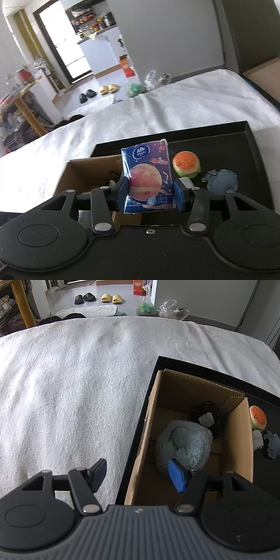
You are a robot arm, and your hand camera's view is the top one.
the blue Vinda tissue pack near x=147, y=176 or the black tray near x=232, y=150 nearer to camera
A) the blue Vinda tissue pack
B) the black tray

A

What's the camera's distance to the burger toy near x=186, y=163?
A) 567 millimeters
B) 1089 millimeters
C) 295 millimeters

C

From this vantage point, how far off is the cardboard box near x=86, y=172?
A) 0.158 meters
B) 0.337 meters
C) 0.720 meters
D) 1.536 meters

B

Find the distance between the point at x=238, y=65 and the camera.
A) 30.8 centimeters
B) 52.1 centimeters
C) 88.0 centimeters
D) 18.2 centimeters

B

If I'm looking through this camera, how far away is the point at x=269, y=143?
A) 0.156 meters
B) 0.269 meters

B

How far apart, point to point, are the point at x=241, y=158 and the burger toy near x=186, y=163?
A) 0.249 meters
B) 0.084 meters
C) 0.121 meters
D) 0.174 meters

C

